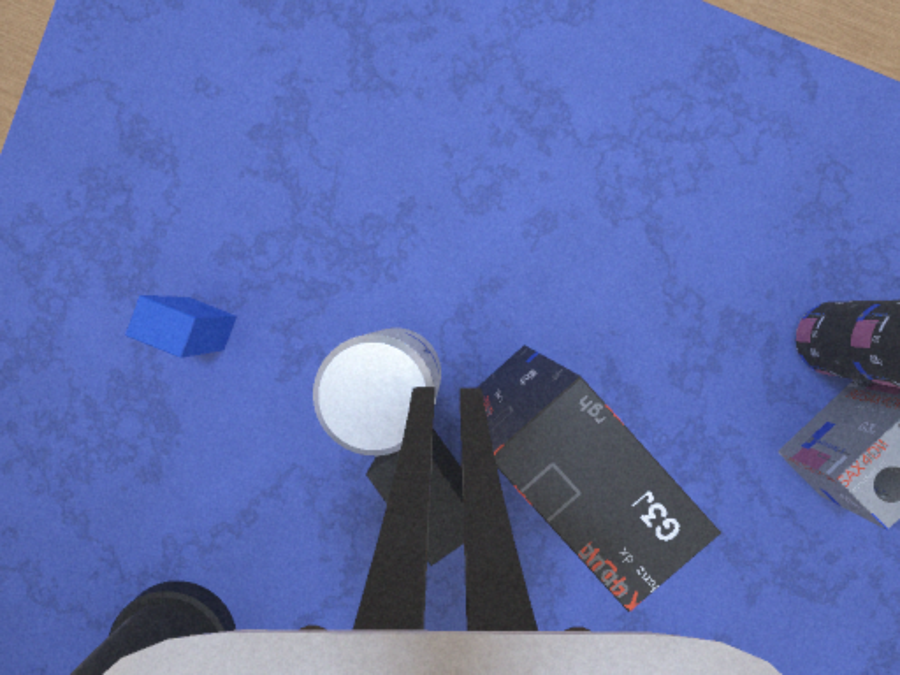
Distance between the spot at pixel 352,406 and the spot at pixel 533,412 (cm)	11.5
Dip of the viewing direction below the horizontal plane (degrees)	87
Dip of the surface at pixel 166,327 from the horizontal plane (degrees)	0
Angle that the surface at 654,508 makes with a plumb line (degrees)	90
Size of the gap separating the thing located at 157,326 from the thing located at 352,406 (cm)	9.2
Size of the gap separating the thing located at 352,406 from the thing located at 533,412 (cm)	2.6
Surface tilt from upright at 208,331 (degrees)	0
